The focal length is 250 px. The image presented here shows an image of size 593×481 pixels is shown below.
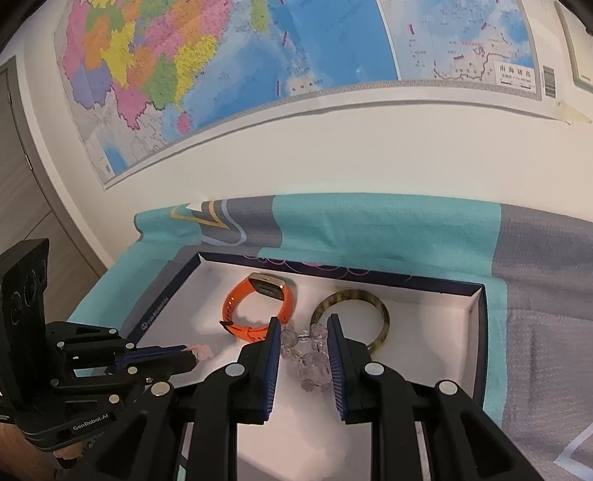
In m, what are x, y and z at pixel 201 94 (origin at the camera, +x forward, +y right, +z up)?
(0.253, -0.119, 0.188)

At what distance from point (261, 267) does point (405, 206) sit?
0.16m

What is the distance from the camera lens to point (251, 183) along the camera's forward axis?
318mm

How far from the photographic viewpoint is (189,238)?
418 millimetres

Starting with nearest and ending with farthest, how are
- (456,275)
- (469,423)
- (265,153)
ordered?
(469,423)
(456,275)
(265,153)

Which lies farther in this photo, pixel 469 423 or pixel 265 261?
pixel 265 261

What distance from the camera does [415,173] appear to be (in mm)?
213

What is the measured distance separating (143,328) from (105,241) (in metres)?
1.12

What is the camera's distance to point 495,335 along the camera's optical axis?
0.414 ft

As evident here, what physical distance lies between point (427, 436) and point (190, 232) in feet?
1.46

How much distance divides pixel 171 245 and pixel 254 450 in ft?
1.24

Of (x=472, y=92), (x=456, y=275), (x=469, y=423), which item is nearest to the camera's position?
(x=469, y=423)

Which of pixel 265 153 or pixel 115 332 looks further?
pixel 265 153

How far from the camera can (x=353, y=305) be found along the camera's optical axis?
0.20m

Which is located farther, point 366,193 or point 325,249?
point 325,249

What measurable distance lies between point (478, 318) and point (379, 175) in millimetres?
163

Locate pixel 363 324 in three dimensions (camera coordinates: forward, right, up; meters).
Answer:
(0.178, 0.052, -0.066)

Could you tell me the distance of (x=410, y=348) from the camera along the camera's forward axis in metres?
0.15

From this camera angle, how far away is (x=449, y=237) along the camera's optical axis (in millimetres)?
208

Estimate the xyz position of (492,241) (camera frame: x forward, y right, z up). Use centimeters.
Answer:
(18.4, 19.1, 0.5)

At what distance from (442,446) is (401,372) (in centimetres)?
10.7

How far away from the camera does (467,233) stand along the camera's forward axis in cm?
19.6

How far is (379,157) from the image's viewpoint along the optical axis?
22.2cm
